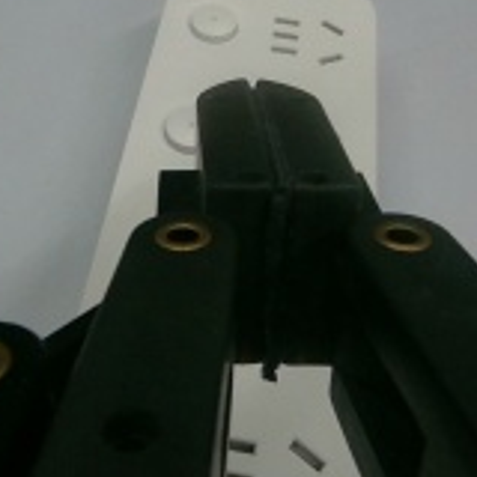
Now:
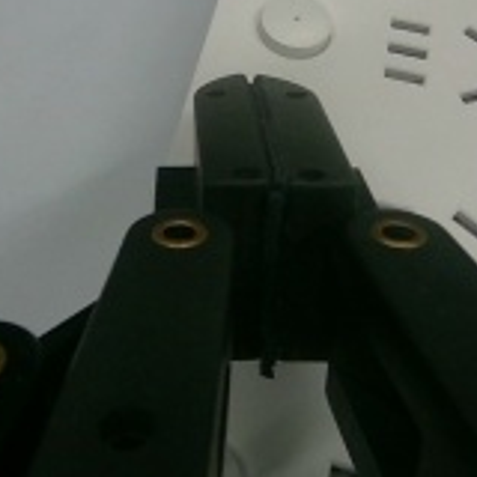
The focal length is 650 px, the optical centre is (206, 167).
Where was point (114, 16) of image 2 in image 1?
[58, 120]
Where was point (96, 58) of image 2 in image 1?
[46, 155]
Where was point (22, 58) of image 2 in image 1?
out of view
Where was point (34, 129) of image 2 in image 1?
out of view
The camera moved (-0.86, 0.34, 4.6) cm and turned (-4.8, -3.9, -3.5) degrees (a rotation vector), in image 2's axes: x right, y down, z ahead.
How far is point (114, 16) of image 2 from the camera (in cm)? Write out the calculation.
In image 1: (58, 120)
Lens distortion: small
Without the rotation = (58, 120) rotated by (4.8, 3.9, 3.5) degrees = (107, 58)
Shift in y = 58 - 16 = 42 px
Pixels from centre = 58 - 167 = -109 px
Depth = (focal length × move down - pixels from centre × move ahead) / shift = (650 × 0.34 - (-109) × 4.6) / 42 = (221 - (-501.4)) / 42 = 722.4 / 42 = 17.2 cm
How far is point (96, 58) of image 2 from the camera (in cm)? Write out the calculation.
In image 1: (46, 155)
Lens distortion: small
Without the rotation = (46, 155) rotated by (4.8, 3.9, 3.5) degrees = (94, 93)
Shift in y = 93 - 58 = 35 px
Pixels from centre = 93 - 167 = -74 px
Depth = (focal length × move down - pixels from centre × move ahead) / shift = (650 × 0.34 - (-74) × 4.6) / 35 = (221 - (-340.4)) / 35 = 561.4 / 35 = 16.0 cm
